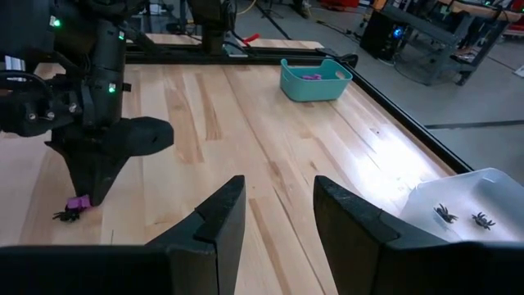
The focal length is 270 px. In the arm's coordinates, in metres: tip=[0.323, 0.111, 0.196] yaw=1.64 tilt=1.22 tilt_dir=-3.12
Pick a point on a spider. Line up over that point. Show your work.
Spider: pixel (481, 220)
Spot straight below the gripper: below the image
Error right in the image ≈ 0.355 m
Error up in the image ≈ 0.155 m
Image right, in the arm's axes = (cos(yaw), sin(yaw)) = (cos(1.64), sin(1.64)) = (-0.069, 0.998)
Image up, in the arm's axes = (-sin(yaw), cos(yaw)) = (-0.998, -0.069)
Move = error right · image right + error up · image up = 0.355 · (-0.069, 0.998) + 0.155 · (-0.998, -0.069) = (-0.179, 0.344) m
Target = tip + move = (0.323, 0.111) + (-0.179, 0.344) = (0.144, 0.455) m
Distance to move = √((-0.179)² + 0.344²) = 0.388 m
Already lined up (within 0.02 m)? 0.388 ≥ 0.02, so no
